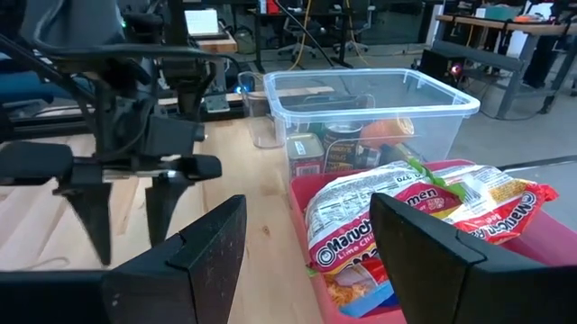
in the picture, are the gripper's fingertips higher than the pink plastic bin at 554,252 Yes.
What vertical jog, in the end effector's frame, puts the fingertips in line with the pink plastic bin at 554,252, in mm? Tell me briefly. Go 144 mm down.
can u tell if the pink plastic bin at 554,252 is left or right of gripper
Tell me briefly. Looks like right.
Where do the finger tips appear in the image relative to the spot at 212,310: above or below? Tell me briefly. In the image, the finger tips are above the spot at 212,310.
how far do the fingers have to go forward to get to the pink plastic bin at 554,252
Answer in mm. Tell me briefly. 163 mm along the approach axis.
